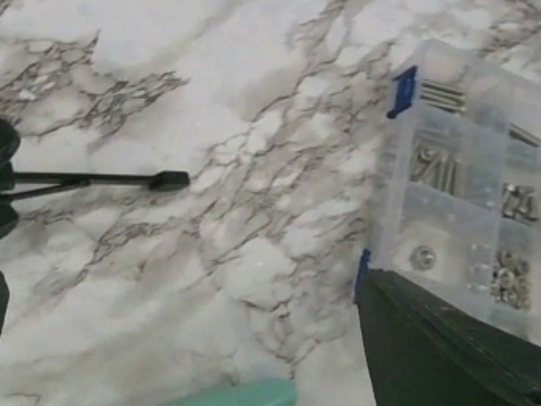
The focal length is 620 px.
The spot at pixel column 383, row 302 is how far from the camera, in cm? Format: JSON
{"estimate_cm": 13.2}
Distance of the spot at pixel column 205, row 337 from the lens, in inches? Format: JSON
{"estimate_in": 13.1}
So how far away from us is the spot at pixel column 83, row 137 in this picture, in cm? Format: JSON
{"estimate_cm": 33.4}
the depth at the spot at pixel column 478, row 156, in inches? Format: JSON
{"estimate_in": 16.0}
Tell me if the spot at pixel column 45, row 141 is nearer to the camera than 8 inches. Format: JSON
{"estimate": false}
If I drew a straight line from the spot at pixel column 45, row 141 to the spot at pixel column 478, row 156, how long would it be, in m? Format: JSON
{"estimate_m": 0.265}
